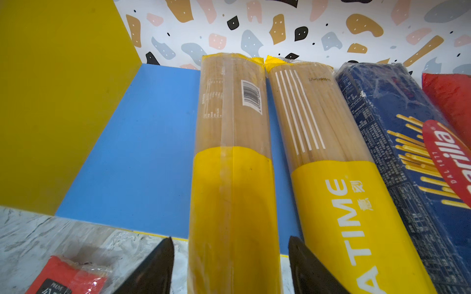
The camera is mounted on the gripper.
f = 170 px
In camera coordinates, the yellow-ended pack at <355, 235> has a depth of 10.9 cm.
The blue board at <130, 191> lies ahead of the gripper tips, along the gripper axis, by 6.4 cm.
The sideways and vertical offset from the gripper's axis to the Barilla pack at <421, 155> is 15.6 cm to the right and 2.7 cm up.
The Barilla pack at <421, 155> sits 16.9 cm from the gripper's fingertips.
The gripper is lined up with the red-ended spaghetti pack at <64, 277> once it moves 22.1 cm to the left and 14.5 cm down.
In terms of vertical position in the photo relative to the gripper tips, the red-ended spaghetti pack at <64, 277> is further down.
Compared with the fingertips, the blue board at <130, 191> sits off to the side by 9.4 cm to the left.
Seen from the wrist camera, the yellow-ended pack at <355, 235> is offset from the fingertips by 8.3 cm to the right.
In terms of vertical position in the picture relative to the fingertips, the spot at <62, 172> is further up.
